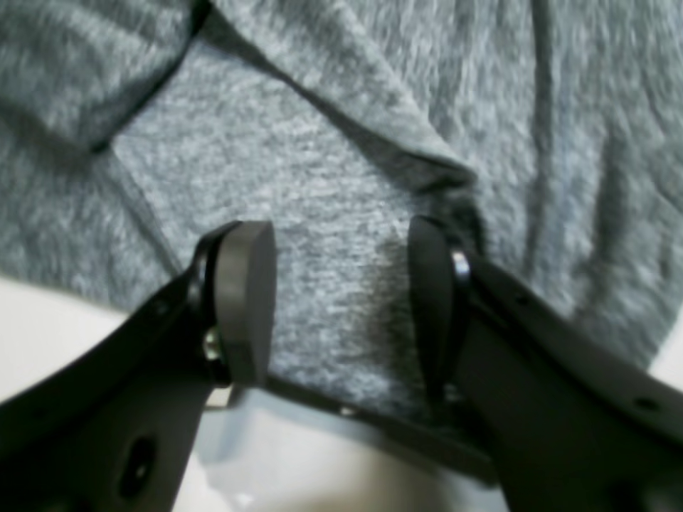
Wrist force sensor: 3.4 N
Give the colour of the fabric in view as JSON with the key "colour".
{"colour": "grey"}

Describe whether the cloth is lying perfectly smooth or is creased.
The cloth is creased, with several folds in it.

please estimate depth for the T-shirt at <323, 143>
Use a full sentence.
From where the picture was taken, the T-shirt at <323, 143> is about 133 mm away.

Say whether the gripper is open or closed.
The gripper is open.

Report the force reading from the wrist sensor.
3.4 N

